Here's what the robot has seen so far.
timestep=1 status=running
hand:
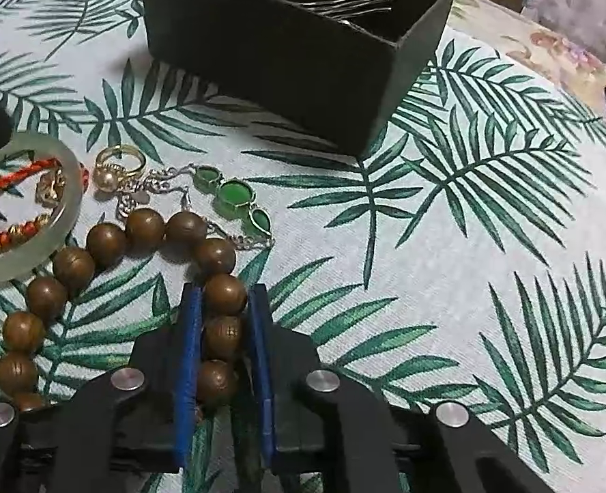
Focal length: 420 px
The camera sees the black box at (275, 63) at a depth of 6.3 in.
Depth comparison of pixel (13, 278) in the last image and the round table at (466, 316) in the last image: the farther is the round table at (466, 316) in the last image.
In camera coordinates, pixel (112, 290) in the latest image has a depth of 5.0 in.
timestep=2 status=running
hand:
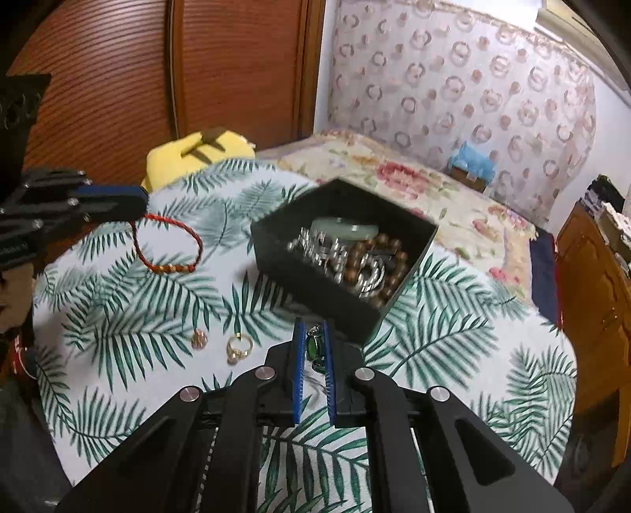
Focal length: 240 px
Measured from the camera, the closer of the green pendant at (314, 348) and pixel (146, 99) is the green pendant at (314, 348).
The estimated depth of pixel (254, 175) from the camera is 14.6 in.
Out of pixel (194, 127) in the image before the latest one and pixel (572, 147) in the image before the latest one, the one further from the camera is pixel (572, 147) in the image before the latest one.
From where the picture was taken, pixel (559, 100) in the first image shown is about 9.2 in away.
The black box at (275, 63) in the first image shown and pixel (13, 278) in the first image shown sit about 5.1 in from each other.
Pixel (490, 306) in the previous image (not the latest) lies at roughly 5.8 in from the camera.
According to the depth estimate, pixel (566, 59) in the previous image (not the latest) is 37.6 in from the camera.
